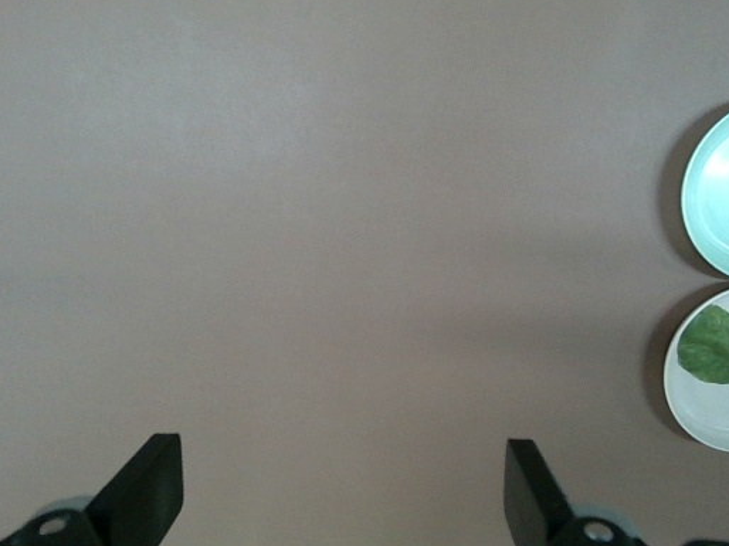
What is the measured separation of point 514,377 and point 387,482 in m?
0.20

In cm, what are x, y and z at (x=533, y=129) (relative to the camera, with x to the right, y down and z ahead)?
(18.3, -15.4, 58.2)

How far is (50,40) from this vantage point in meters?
0.58

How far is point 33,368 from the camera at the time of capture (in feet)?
2.15

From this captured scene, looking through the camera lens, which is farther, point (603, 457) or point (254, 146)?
point (603, 457)

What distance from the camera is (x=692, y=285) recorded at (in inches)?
23.98

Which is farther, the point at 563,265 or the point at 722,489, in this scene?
the point at 722,489

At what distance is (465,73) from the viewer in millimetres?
573

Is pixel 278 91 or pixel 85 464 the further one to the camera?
pixel 85 464

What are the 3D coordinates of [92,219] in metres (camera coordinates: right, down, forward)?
(-0.303, -0.061, 0.619)

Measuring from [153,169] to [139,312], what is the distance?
16.5 cm

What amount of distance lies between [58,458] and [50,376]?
0.346ft

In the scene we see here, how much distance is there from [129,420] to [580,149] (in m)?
0.61

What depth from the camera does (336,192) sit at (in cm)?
60.3

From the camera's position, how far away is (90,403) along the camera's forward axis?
0.66 metres

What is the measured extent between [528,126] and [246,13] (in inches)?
12.66

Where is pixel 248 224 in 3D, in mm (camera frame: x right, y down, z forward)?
(-128, -54, 613)

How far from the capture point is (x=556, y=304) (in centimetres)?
61.9

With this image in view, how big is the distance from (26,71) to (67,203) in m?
0.14

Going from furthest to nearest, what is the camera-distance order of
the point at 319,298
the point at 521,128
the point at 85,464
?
the point at 85,464
the point at 319,298
the point at 521,128

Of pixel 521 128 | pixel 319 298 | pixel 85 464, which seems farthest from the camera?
pixel 85 464

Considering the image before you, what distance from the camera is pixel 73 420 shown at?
669 millimetres

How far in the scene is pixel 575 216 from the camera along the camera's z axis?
598 mm
